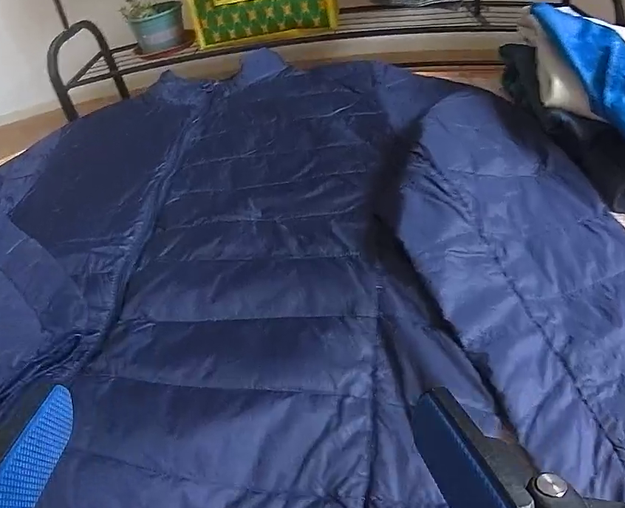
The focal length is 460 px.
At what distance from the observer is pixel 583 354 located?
0.245m

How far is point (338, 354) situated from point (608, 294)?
7.75 inches

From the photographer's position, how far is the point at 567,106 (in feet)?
1.151

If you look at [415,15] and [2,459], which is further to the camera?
[415,15]

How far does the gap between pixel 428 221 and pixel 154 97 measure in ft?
1.502

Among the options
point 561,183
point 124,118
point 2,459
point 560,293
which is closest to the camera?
point 2,459

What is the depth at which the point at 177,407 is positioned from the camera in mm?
249

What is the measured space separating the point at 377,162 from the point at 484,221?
0.390 ft

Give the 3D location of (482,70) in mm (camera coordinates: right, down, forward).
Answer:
(513, -528, 1201)

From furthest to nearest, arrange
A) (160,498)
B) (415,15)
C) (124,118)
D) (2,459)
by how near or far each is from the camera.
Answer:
(415,15), (124,118), (160,498), (2,459)

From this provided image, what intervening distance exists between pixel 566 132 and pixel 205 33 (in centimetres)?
88.5

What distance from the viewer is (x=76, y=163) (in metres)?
0.508

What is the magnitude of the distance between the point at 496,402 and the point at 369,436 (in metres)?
0.076

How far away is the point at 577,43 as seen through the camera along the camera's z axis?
1.162ft

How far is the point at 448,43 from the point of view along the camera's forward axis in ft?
4.108

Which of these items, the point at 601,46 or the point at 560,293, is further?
the point at 601,46

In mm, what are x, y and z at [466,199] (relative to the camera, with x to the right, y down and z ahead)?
(116, -40, 328)

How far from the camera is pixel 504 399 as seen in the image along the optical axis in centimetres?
23.3

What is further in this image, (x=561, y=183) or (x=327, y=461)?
(x=561, y=183)

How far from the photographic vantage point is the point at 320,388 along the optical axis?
25.2cm

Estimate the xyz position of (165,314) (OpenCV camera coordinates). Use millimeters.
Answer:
(-102, 43, 309)

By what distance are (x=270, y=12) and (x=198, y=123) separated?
1.892ft

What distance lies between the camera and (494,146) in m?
0.373
